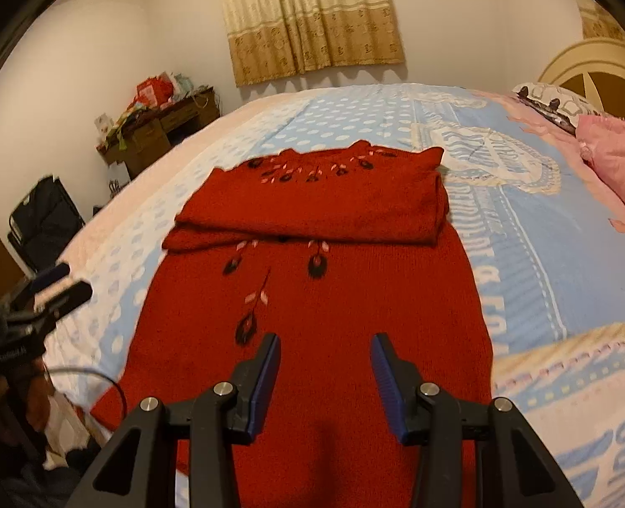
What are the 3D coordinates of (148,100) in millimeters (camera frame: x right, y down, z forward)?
(-1568, -1494, 1760)

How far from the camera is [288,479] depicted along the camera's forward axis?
11.5cm

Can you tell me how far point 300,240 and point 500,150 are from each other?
0.447 metres

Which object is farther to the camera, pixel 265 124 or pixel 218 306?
pixel 265 124

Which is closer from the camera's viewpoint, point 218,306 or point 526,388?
point 526,388

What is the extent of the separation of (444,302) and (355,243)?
109 mm

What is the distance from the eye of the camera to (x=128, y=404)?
18.0 cm

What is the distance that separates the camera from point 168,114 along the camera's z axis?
170.0 cm

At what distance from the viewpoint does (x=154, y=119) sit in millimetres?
1561

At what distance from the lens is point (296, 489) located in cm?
10.9

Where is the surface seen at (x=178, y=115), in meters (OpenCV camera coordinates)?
(-1.180, -1.235, 1.808)

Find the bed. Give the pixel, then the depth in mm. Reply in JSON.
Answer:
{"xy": [526, 245], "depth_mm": 194}

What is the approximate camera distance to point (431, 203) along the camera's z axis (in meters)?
0.241

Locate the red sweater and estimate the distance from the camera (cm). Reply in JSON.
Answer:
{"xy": [321, 320], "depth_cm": 20.2}

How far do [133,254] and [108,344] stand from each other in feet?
0.563

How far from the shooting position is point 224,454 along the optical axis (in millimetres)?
47

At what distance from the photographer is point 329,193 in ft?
1.066

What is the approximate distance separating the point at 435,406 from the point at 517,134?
0.708 meters

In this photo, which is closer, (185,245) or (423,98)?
(185,245)
